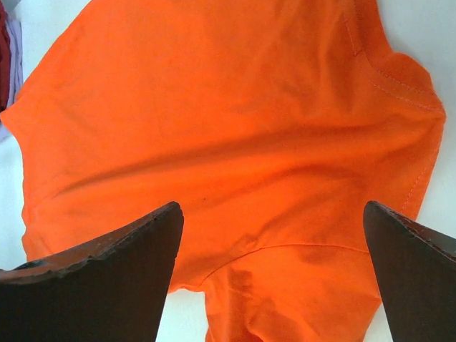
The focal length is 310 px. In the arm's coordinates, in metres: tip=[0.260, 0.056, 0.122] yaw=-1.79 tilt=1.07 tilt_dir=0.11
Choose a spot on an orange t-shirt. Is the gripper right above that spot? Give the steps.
Orange t-shirt: pixel (242, 107)
Spot straight below the gripper: (346, 204)
Error right in the image ≈ -0.099 m
Error up in the image ≈ 0.093 m
Image right, in the arm's axes = (cos(yaw), sin(yaw)) = (cos(-1.79), sin(-1.79)) = (-0.217, -0.976)
Image up, in the arm's axes = (-sin(yaw), cos(yaw)) = (0.976, -0.217)
Move = error right * image right + error up * image up = -0.099 * (-0.217, -0.976) + 0.093 * (0.976, -0.217) = (0.112, 0.076) m
Target = tip + move = (0.260, 0.056) + (0.112, 0.076) = (0.372, 0.132) m
Distance to move = sqrt(0.112^2 + 0.076^2) = 0.135 m
Lined up (within 0.02 m)? 0.135 >= 0.02, so no
